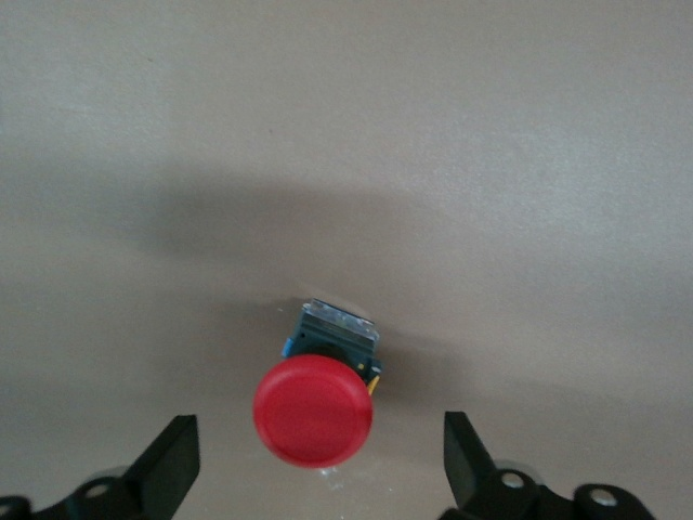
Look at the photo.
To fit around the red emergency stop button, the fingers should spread 41 millimetres.
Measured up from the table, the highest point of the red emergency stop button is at 68 millimetres.
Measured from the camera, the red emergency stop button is 144 millimetres away.
